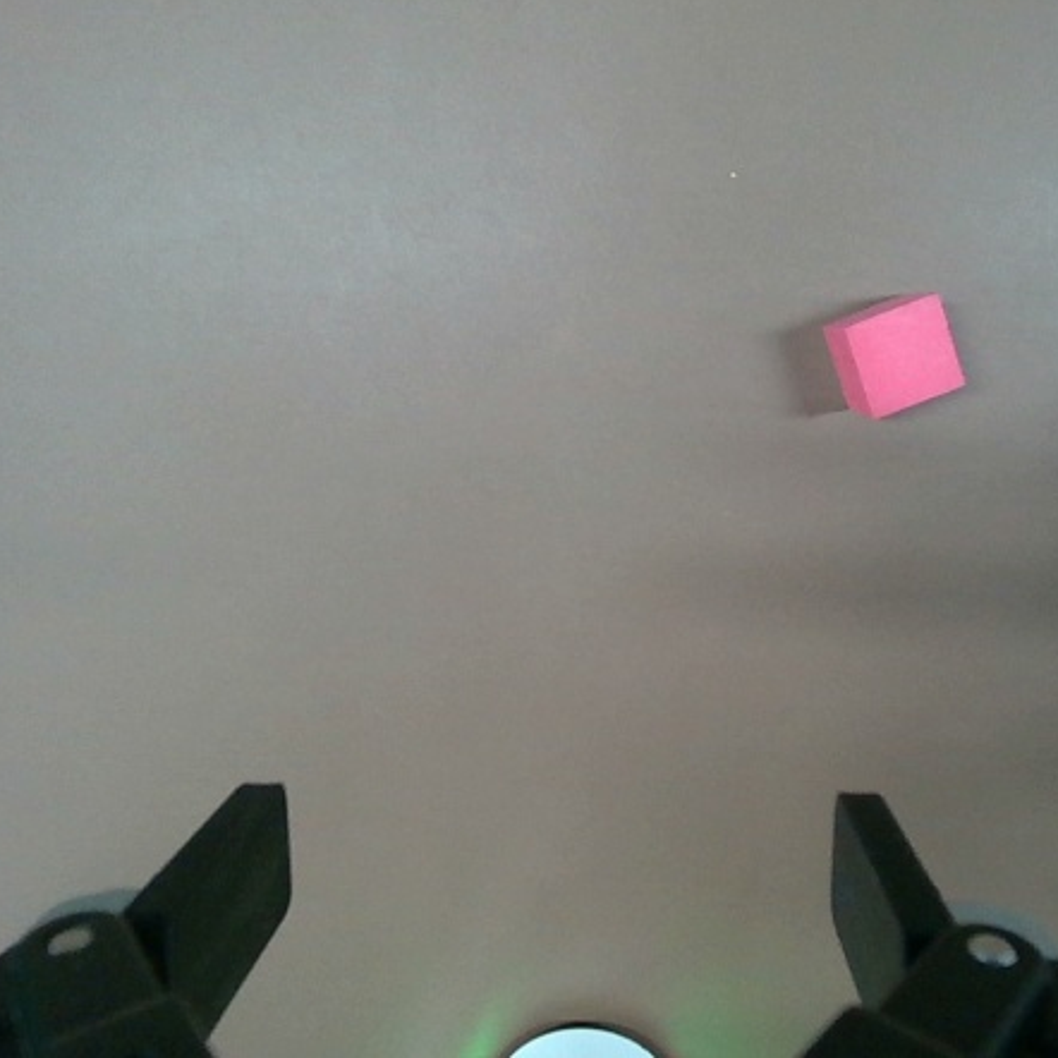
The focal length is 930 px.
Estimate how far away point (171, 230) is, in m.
0.598
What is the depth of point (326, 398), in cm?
62.0
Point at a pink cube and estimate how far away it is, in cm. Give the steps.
Position in the image: (891, 350)
Edge pixels: (839, 374), (951, 337)
Span in the image = √((951 − 839)² + (374 − 337)²) = 118 px
True span ≈ 6.9 cm
Distance = focal length × true span / span in the image = 930 × 6.9 / 118 = 54.4 cm
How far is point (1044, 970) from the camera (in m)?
0.102
